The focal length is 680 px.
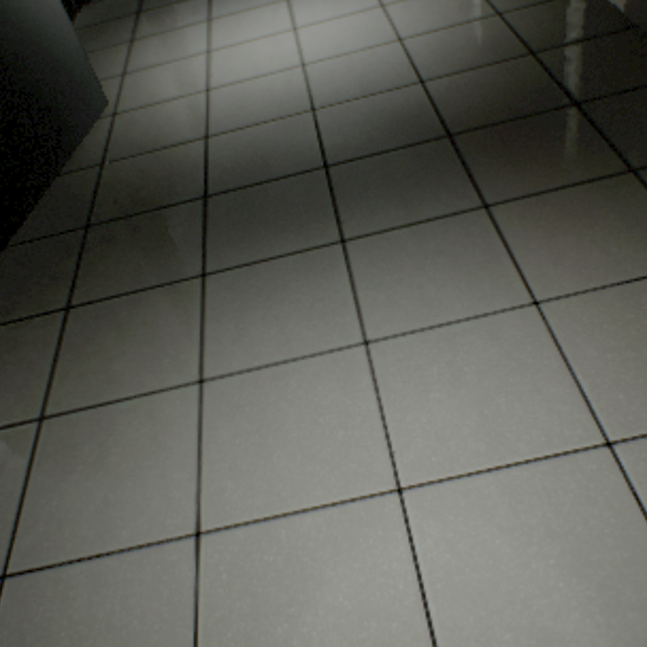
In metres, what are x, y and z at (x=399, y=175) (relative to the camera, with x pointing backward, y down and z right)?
(-2.56, -0.56, 0.28)

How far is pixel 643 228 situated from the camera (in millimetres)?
2078

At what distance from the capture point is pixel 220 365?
6.73 ft

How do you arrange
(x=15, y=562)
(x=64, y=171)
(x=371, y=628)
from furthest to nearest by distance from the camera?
(x=64, y=171) > (x=15, y=562) > (x=371, y=628)

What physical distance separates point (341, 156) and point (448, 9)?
1378 mm

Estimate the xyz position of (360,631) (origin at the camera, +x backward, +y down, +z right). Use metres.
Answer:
(-1.42, 0.64, 0.08)

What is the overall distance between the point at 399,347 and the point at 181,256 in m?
0.97

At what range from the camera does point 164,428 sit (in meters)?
1.92

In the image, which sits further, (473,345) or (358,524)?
(473,345)

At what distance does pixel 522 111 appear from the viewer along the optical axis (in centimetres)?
269

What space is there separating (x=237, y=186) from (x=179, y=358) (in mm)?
929

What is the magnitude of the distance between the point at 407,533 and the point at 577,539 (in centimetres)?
36

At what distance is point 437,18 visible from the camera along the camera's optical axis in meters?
3.50

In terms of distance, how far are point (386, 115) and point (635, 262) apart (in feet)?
4.33

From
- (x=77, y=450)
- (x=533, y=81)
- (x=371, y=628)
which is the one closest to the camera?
(x=371, y=628)

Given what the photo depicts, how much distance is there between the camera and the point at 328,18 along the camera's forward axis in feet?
12.5

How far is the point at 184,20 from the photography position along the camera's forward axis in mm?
4288

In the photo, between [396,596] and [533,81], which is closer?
[396,596]

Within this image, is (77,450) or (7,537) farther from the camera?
(77,450)

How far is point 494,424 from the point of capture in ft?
5.58

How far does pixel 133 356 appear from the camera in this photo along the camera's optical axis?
2.16m

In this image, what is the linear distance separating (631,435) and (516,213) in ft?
2.99

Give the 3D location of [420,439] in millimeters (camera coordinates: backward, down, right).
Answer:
(-1715, 291, 244)
